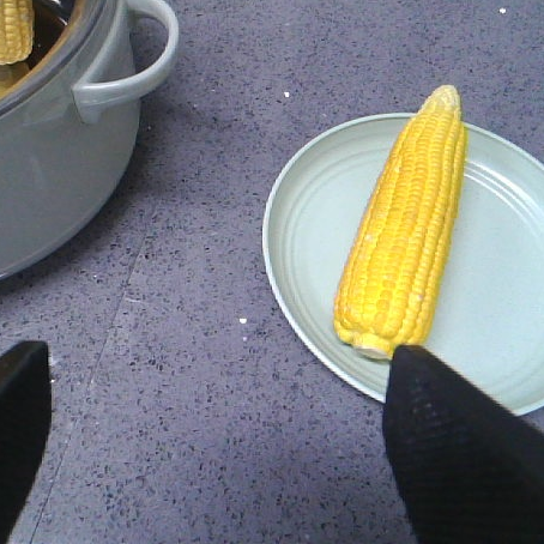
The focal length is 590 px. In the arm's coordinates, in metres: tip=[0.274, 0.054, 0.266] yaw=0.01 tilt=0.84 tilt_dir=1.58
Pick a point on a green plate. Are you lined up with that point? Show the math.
Green plate: at (518, 327)
Spot straight below the gripper: (214, 481)
Offset right in the image: about 0.171 m
Offset up in the image: about 0.083 m
Image right, in the arm's axes = (cos(yaw), sin(yaw)) = (cos(0.01), sin(0.01)) = (1.000, 0.010)
Image up, in the arm's axes = (-sin(yaw), cos(yaw)) = (-0.010, 1.000)
Move = offset right * image right + offset up * image up = 0.171 * (1.000, 0.010) + 0.083 * (-0.010, 1.000) = (0.170, 0.085) m
Target = tip + move = (0.274, 0.054) + (0.170, 0.085) = (0.444, 0.139) m
Length of the move = sqrt(0.170^2 + 0.085^2) = 0.190 m
Lined up (within 0.02 m)? 0.190 >= 0.02, so no
